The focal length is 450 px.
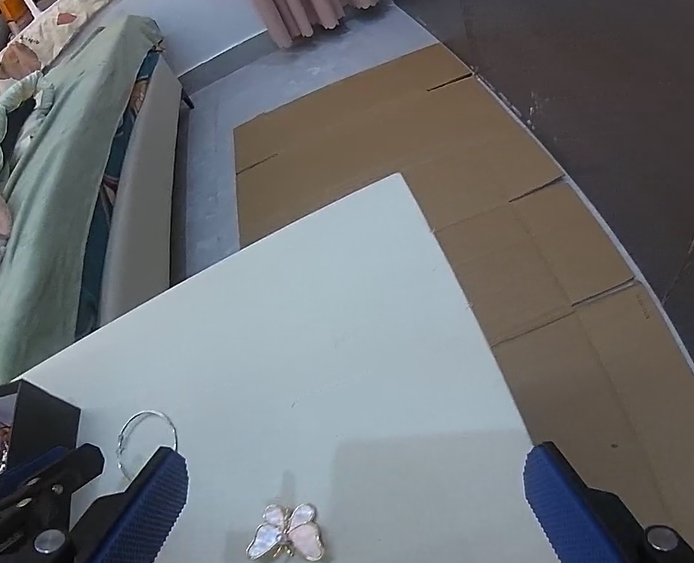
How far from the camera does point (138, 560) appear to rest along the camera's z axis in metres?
0.075

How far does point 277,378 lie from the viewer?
247mm

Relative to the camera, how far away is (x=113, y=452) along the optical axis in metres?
0.262

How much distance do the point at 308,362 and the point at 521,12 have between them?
755 millimetres

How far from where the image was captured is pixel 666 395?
52.4 centimetres

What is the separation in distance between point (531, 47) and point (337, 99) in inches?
24.80

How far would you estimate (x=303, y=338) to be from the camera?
25.4 cm

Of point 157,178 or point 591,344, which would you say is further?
point 157,178

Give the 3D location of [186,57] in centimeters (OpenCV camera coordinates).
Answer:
(-61.4, -87.4, 150.8)

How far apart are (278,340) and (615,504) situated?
0.695 ft

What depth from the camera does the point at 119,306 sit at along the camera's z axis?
66.3 cm

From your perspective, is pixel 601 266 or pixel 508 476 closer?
pixel 508 476

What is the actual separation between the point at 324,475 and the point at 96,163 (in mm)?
792

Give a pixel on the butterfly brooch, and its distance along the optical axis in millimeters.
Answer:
(287, 534), 192 millimeters

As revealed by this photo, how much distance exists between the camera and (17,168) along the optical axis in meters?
0.694

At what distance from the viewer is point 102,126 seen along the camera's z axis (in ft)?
2.701

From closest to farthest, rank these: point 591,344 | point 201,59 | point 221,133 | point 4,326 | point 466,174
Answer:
point 4,326, point 591,344, point 466,174, point 221,133, point 201,59

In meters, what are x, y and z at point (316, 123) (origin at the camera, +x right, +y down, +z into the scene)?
(-0.084, -0.432, 1.175)
